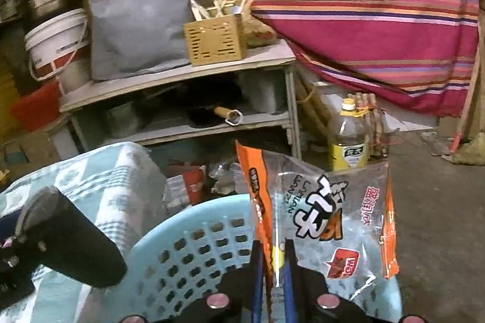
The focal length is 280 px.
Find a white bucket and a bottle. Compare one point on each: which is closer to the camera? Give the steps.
White bucket: pixel (58, 47), depth ≈ 74.6 cm
Bottle: pixel (349, 150), depth ≈ 101.8 cm
Depths: 74.6 < 101.8
Closer to the camera: white bucket
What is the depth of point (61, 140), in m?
0.702
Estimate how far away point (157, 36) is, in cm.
70.8
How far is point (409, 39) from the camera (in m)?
0.977
